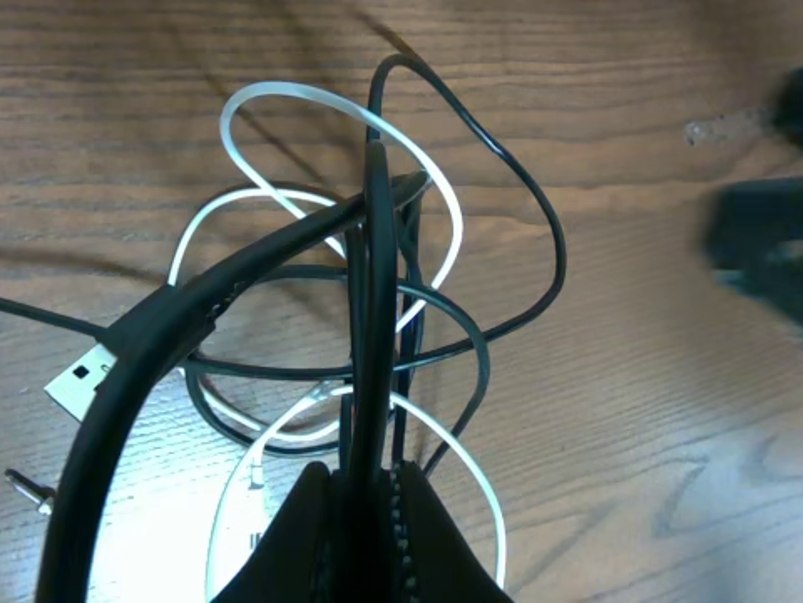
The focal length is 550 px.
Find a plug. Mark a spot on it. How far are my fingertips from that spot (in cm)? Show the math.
Where the fingertips would meet: pixel (359, 494), depth ≈ 9.5 cm
Plug: pixel (72, 387), depth ≈ 22.1 cm
Ahead = object depth - fingertip depth = 22.1 - 9.5 = 12.6 cm
Right of the fingertips ≈ -11.9 cm
Down from the fingertips ≈ 0.1 cm
Distance = sqrt(ahead^2 + right^2 + down^2) = sqrt(12.6^2 + (-11.9)^2 + 0.1^2) = 17.3 cm
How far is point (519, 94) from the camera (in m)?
0.282
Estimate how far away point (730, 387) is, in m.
0.375
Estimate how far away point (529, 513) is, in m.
0.322
